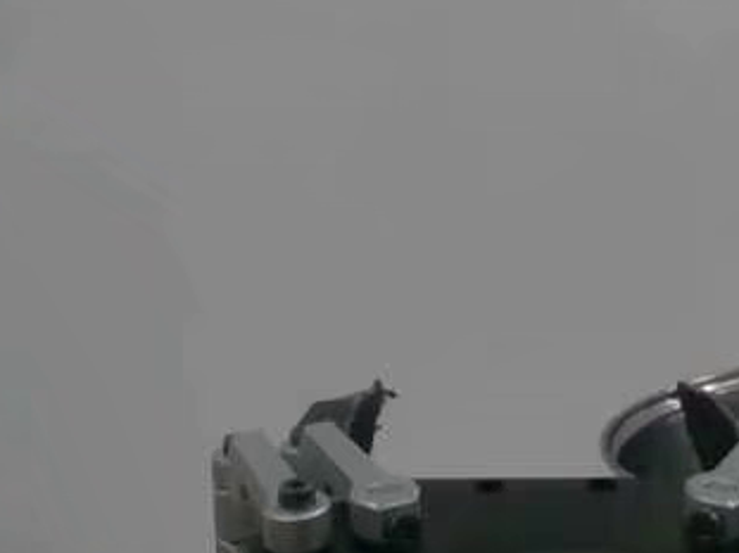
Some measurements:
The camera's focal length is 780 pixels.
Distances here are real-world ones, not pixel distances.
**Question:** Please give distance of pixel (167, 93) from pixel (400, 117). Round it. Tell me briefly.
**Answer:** Somewhere around 8 in.

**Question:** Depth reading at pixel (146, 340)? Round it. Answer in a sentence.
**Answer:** The camera is 27 in from pixel (146, 340).

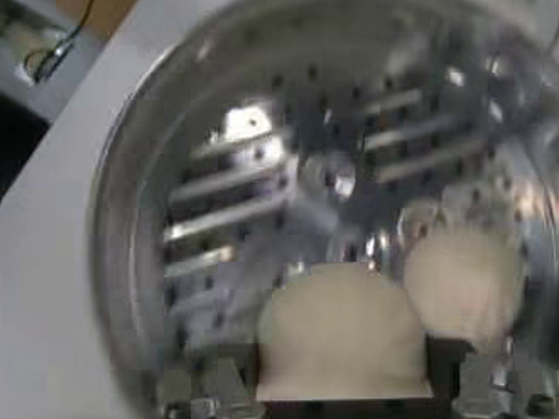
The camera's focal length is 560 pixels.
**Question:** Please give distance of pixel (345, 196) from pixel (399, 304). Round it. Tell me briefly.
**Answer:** Somewhere around 6 in.

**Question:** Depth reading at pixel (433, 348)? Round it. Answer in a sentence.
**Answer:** The camera is 9 in from pixel (433, 348).

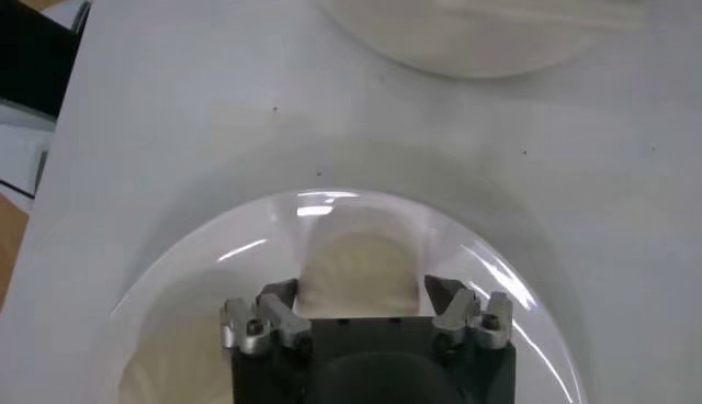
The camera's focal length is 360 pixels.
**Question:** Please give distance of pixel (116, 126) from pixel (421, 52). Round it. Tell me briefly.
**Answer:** Somewhere around 9 in.

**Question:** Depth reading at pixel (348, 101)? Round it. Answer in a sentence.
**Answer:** The camera is 11 in from pixel (348, 101).

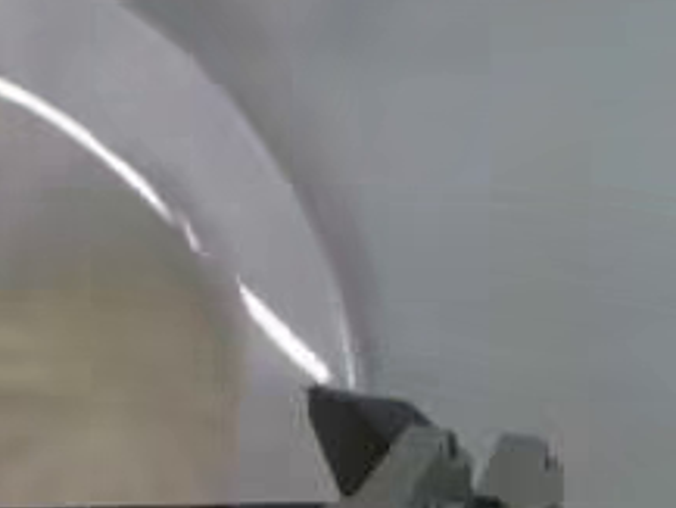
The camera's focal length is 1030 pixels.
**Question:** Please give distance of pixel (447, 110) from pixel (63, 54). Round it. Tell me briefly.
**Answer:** Somewhere around 5 in.

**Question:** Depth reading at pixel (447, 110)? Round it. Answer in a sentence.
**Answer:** The camera is 14 in from pixel (447, 110).

